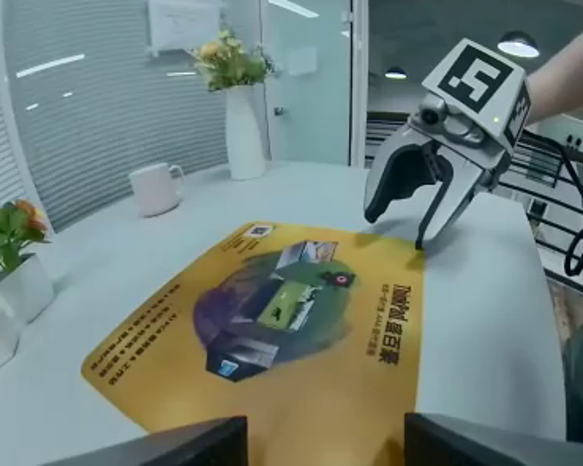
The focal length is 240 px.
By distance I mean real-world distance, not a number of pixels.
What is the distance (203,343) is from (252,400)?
2.53 inches

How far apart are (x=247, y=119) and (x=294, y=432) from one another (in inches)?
25.72

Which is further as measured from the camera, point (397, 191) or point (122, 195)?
point (122, 195)

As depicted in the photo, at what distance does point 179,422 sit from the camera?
0.105m

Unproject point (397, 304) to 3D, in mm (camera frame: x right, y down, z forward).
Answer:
(88, 56, 179)

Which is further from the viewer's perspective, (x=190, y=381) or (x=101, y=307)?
(x=101, y=307)

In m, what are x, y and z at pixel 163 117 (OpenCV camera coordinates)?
(-0.503, -0.475, 0.919)

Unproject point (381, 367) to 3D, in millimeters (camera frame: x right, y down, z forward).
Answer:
(57, 83, 127)

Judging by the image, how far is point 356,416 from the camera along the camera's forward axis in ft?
0.326

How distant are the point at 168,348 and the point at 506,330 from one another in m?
0.273

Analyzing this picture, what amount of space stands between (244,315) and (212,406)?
8.0 cm

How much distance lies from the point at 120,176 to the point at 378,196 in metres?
0.958

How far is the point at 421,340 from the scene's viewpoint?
141 millimetres

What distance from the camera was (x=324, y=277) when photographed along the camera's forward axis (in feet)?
0.734

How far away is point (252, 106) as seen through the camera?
609 millimetres

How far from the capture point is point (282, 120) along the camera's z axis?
2065 millimetres

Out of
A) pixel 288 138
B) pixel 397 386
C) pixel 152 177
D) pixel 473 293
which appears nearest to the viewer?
pixel 397 386

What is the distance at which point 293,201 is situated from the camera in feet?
1.465

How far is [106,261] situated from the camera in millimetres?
324

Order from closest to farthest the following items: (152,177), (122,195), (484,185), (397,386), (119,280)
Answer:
1. (397,386)
2. (484,185)
3. (119,280)
4. (152,177)
5. (122,195)

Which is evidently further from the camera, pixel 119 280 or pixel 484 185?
pixel 119 280

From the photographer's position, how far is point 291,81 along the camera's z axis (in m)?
1.884

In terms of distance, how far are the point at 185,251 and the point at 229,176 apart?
18.24 inches
